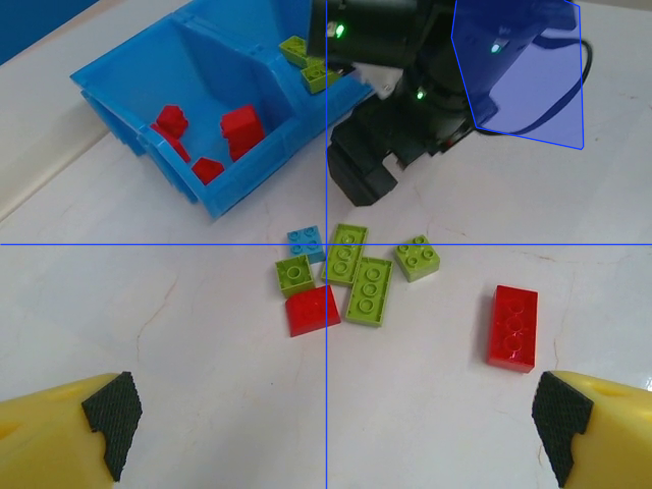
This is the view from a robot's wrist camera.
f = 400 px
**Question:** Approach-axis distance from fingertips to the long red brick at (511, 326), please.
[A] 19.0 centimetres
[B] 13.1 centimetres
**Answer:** [A] 19.0 centimetres

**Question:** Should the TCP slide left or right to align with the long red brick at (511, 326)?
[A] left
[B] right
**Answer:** [B] right

